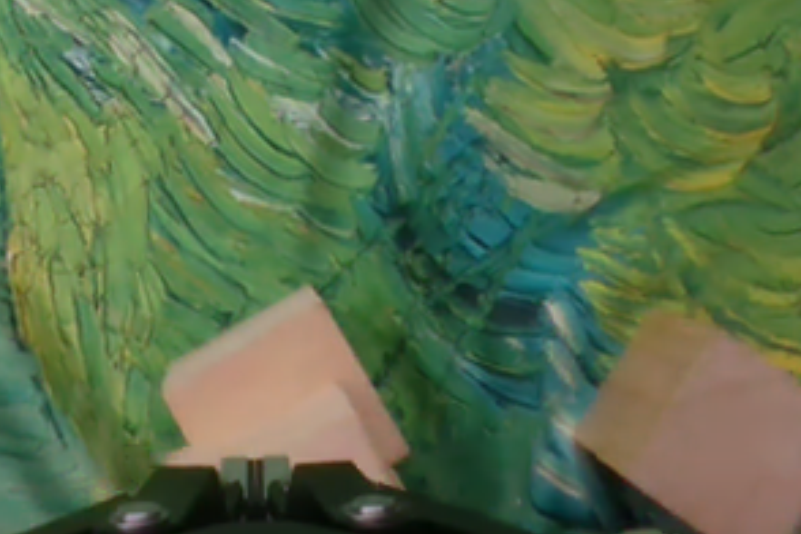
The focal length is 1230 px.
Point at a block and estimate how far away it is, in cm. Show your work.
Position in the image: (715, 434)
Edge pixels: (666, 507), (765, 363)
Span in the image = √((765 - 666)² + (507 - 363)²) = 175 px
Real span ≈ 5.7 cm
Distance = focal length × real span / span in the image = 1230 × 5.7 / 175 = 40.1 cm
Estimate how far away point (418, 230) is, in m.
0.460
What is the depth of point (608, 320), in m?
0.461
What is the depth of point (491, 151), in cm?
46.3
